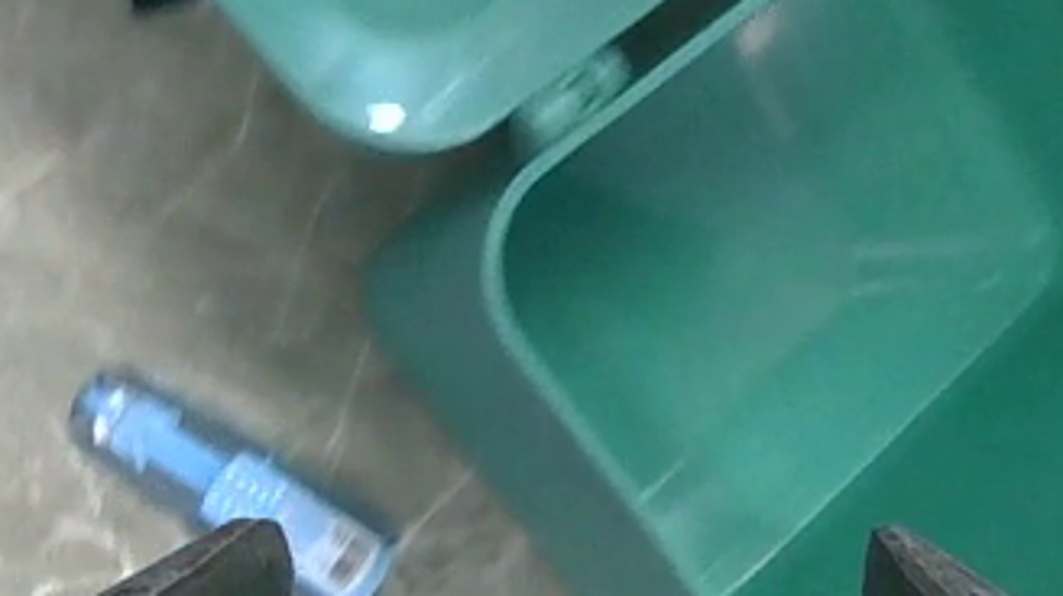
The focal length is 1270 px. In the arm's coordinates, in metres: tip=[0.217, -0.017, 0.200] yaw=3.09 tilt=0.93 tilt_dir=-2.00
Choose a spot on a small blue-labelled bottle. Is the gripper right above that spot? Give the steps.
Small blue-labelled bottle: at (196, 468)
Going straight down, the gripper lands at: (303, 451)
Offset right in the image ≈ -0.028 m
Offset up in the image ≈ -0.002 m
Image right, in the arm's axes = (cos(yaw), sin(yaw)) = (cos(3.09), sin(3.09)) = (-0.999, 0.052)
Image up, in the arm's axes = (-sin(yaw), cos(yaw)) = (-0.052, -0.999)
Move = offset right · image right + offset up · image up = -0.028 · (-0.999, 0.052) + (-0.002) · (-0.052, -0.999) = (0.028, 0.001) m
Goal = tip + move = (0.217, -0.017) + (0.028, 0.001) = (0.245, -0.016) m
Length of the move = √(0.028² + 0.001²) = 0.028 m
Lined up (within 0.02 m)? 0.028 ≥ 0.02, so no
